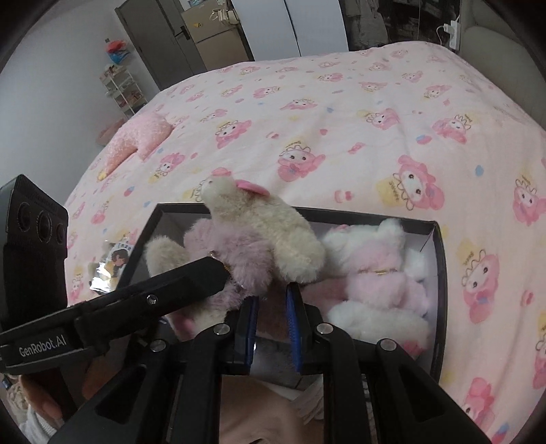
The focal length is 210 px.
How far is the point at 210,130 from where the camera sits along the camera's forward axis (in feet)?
1.463

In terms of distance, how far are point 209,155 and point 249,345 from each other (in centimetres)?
40.1

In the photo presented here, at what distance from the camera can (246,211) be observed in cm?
13.9

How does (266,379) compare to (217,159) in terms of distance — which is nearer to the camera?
(266,379)

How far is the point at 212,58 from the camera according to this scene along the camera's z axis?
4.500 feet

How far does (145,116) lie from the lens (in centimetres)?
52.4

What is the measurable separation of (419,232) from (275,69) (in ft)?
2.585

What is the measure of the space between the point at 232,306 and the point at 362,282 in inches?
3.12

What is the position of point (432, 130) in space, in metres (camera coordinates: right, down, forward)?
(0.268, -0.170, 0.239)

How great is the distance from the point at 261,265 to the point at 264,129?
0.355 metres

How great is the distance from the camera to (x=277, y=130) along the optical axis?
0.381m

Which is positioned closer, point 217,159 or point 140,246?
point 140,246

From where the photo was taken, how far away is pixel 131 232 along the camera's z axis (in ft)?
1.192

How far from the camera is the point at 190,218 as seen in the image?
0.763 ft

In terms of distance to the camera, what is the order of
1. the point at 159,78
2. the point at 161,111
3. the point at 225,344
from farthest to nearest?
1. the point at 159,78
2. the point at 161,111
3. the point at 225,344

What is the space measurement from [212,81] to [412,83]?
779 millimetres

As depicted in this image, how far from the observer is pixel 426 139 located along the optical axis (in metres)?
0.234

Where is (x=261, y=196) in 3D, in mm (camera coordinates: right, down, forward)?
(-6, -25, 139)

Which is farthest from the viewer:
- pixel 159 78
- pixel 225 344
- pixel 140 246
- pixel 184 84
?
pixel 159 78

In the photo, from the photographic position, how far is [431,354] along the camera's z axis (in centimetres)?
9.4

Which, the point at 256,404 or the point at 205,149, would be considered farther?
the point at 205,149

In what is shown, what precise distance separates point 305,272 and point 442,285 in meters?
0.103

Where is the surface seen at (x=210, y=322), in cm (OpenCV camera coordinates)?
(-3.4, 5.0, 10.9)
